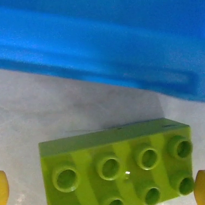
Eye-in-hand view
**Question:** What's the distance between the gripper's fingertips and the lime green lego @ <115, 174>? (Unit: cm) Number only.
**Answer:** 1.2

